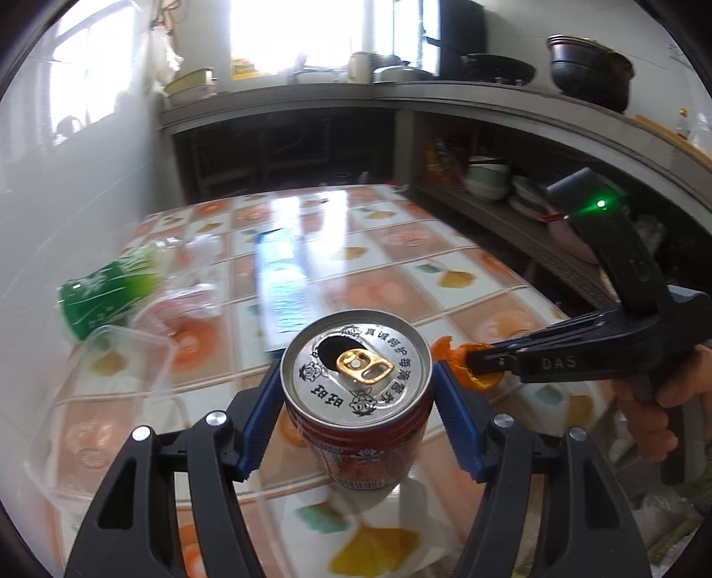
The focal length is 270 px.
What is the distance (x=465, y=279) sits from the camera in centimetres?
30.4

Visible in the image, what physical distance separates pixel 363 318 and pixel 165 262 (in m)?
0.258

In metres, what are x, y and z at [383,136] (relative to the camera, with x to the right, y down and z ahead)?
(0.151, -0.894, 1.306)

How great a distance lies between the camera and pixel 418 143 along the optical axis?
3.230ft

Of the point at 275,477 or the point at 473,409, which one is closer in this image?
the point at 473,409

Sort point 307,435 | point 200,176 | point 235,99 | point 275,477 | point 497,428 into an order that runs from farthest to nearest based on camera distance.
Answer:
point 200,176 > point 235,99 > point 275,477 > point 307,435 > point 497,428

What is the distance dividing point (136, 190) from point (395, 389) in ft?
2.757

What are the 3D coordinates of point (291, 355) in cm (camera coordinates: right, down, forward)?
(-2.6, 2.3, 10.8)

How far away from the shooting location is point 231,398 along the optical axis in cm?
18.7

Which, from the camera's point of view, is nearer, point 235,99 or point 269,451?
point 269,451

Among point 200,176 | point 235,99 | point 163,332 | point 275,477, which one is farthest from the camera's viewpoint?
point 200,176

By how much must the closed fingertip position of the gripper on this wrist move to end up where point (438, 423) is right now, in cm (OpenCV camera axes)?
(5.8, 5.2, 4.1)

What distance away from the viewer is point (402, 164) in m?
1.087

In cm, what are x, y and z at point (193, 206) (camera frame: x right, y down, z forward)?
(-38.3, -21.8, 53.9)

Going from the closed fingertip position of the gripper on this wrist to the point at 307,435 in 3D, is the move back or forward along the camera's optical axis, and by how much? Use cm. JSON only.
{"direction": "back", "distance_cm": 3.7}

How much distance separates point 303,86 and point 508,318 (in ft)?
3.757

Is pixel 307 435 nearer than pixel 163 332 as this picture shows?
Yes

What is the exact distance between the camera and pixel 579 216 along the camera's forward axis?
0.307ft

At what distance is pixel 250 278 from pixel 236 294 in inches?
1.20

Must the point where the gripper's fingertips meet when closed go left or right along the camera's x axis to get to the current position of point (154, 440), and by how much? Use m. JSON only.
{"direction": "left", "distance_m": 0.061}

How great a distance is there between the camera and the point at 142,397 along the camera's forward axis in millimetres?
171

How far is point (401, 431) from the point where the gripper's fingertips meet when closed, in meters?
0.046

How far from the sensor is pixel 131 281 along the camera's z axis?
220 mm

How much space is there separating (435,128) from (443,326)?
41.82 inches

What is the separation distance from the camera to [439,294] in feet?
0.935

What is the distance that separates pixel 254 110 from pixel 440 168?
2.647 ft

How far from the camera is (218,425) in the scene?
6.8cm
